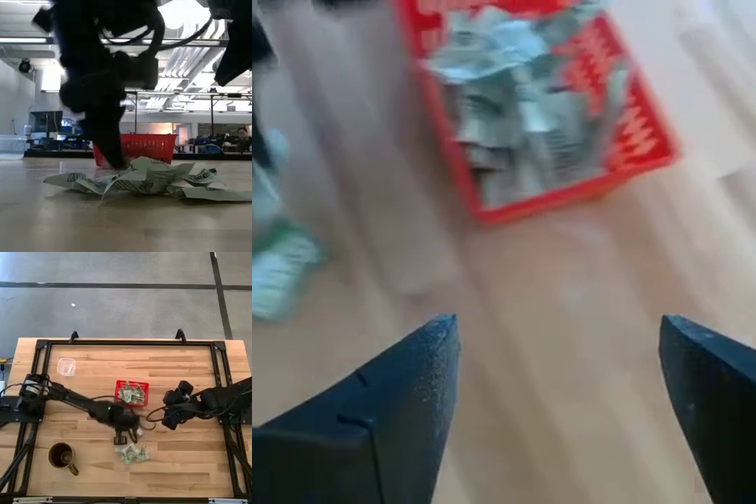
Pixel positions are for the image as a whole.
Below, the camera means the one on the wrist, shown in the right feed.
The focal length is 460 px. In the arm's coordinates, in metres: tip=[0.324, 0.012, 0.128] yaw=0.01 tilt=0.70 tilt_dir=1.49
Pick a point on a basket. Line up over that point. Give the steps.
Basket: pixel (537, 96)
Where the gripper would land: (522, 377)
Offset right in the picture ≈ 0.003 m
Offset up in the picture ≈ 0.142 m
Picture right, in the arm's axes = (cos(yaw), sin(yaw)) = (cos(0.01), sin(0.01)) = (1.000, 0.010)
Picture up, in the arm's axes = (-sin(yaw), cos(yaw)) = (-0.010, 1.000)
Move = offset right × picture right + offset up × picture up = 0.003 × (1.000, 0.010) + 0.142 × (-0.010, 1.000) = (0.002, 0.142) m
Target = tip + move = (0.324, 0.012) + (0.002, 0.142) = (0.326, 0.154) m
Distance to move = √(0.002² + 0.142²) = 0.142 m
Already lined up (within 0.02 m)? 0.142 ≥ 0.02, so no
